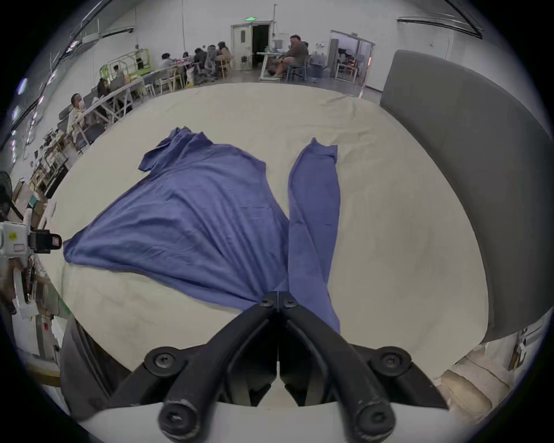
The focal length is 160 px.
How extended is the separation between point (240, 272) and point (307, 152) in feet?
0.978

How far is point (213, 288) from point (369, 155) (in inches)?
18.57

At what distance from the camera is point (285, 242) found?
0.238 meters

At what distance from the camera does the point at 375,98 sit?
336.1 centimetres

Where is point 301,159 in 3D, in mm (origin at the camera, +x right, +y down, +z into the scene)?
(53, -135, 341)

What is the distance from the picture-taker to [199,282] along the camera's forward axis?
20.3 cm

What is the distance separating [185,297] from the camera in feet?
0.630

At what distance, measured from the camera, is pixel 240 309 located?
0.191 m

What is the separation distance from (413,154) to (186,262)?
745 millimetres

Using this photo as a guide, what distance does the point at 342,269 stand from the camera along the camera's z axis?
21.6cm

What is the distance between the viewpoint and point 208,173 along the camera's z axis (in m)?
0.308

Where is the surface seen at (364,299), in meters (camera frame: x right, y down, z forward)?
(0.121, 0.108, 0.192)

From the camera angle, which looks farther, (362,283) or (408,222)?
(408,222)

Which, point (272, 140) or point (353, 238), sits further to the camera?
point (272, 140)

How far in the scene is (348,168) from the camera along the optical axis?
13.31 inches

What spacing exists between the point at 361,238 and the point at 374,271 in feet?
0.191

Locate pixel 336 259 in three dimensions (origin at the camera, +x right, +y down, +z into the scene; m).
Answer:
(0.086, 0.055, 0.224)

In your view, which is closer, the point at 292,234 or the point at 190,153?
the point at 292,234

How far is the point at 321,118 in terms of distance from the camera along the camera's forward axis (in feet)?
1.599

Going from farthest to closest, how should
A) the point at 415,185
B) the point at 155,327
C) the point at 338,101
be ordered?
1. the point at 338,101
2. the point at 415,185
3. the point at 155,327

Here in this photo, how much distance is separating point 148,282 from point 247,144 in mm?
356

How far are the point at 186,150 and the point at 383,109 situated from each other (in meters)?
1.150

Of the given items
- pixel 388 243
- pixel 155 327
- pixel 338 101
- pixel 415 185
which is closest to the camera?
pixel 155 327
